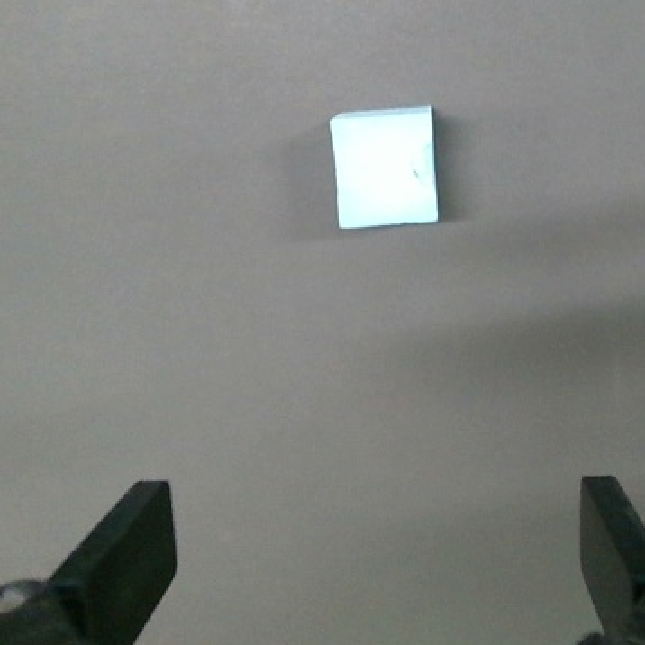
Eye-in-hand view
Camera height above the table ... 45.6 cm
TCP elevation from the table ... 31.2 cm
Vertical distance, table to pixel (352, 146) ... 5.3 cm
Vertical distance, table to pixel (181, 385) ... 0.0 cm
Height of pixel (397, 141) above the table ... 5.1 cm
